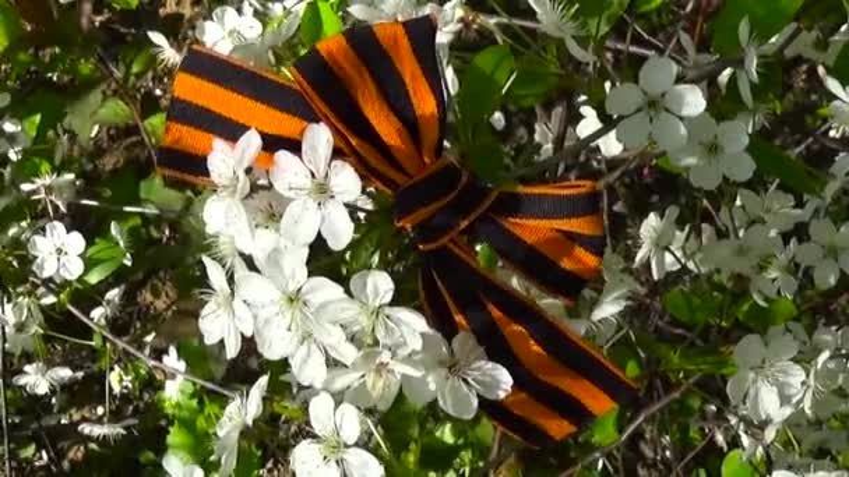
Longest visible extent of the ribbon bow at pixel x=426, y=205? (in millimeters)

138 millimeters

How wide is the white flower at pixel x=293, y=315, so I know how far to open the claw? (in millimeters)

31 millimeters

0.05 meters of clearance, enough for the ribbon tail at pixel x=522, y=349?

yes

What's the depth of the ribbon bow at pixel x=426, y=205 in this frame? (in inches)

17.4 inches

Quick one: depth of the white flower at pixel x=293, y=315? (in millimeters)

444 millimeters

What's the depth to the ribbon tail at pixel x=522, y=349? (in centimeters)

46.4 centimeters

